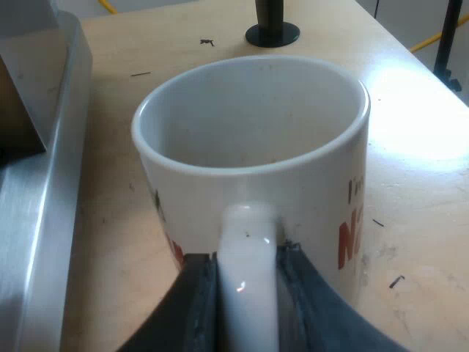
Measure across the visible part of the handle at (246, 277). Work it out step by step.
Real size ≈ 1.3 cm
Edges: (218, 277), (275, 278)
Size in pixels = sqrt((275 - 218)^2 + (278 - 277)^2) = 57 px
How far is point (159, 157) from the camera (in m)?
0.145
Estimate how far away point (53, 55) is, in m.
0.272
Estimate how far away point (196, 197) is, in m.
0.140
